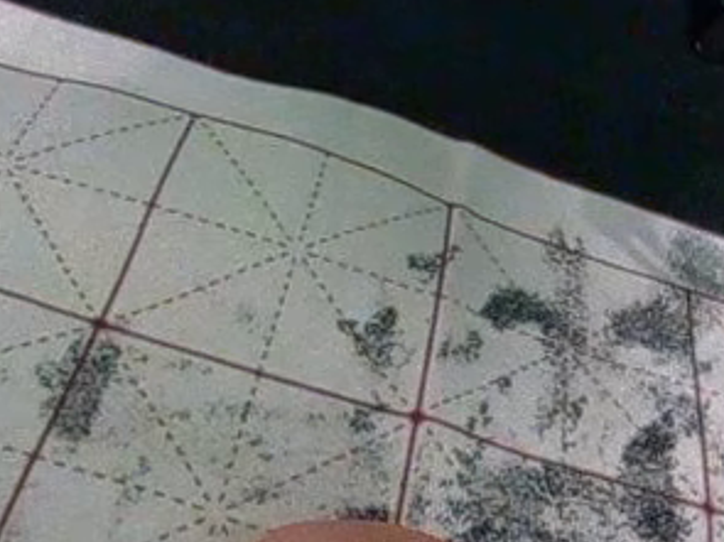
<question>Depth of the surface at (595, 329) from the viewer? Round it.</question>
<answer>34 cm</answer>
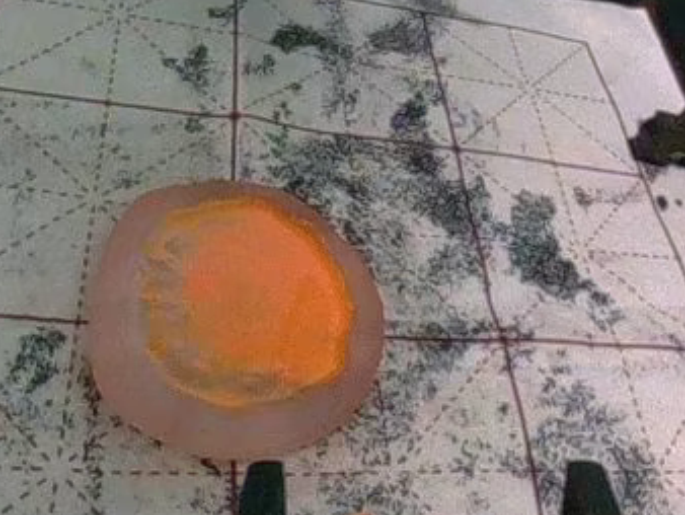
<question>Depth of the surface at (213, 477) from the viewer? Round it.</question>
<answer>24 cm</answer>
